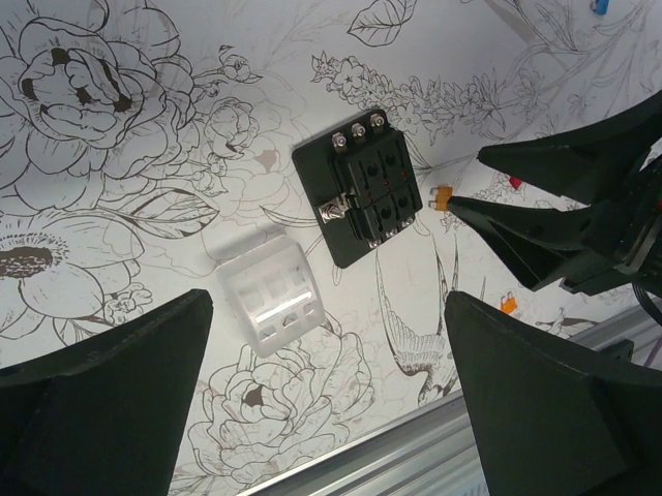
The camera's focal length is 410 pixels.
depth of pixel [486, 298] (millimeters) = 371
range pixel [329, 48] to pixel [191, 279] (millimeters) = 155
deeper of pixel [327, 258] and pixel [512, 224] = pixel [327, 258]
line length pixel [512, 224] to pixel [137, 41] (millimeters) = 212
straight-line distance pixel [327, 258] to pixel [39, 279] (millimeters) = 157
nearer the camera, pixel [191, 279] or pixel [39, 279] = pixel [39, 279]
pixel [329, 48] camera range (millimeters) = 235
